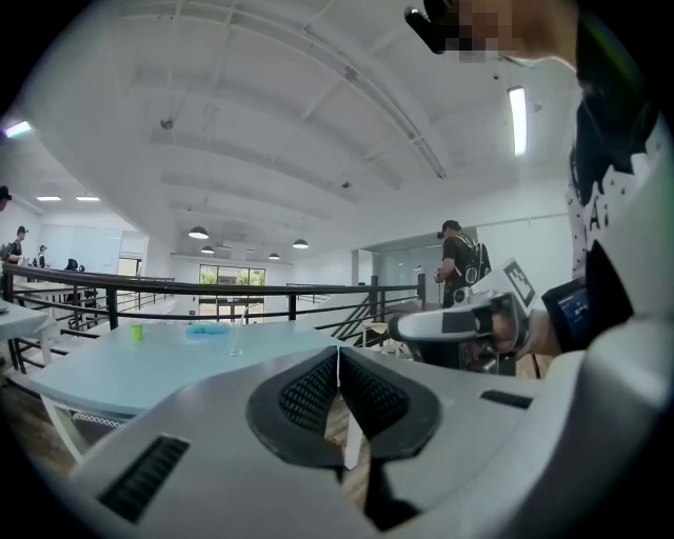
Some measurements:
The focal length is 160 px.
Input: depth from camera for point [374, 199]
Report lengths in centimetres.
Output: Close to 471.8 cm.
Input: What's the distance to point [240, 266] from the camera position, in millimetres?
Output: Depth: 6365 mm.
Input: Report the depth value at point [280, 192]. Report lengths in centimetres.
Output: 462.8 cm, roughly.
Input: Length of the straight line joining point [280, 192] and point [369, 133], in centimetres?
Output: The distance is about 324.3 cm.
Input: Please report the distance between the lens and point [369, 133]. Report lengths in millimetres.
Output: The depth is 2450 mm.
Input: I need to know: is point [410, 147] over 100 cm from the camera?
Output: yes
